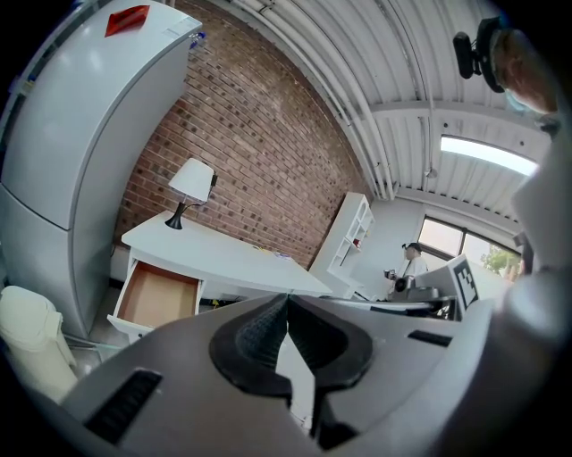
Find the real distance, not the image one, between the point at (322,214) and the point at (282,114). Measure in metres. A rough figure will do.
Somewhere around 1.3 metres.
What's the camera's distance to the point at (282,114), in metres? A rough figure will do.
Roughly 1.1 metres from the viewpoint.
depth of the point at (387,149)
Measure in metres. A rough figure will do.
That's 1.9 metres.
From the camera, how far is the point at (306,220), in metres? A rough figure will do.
I'd say 1.7 metres.
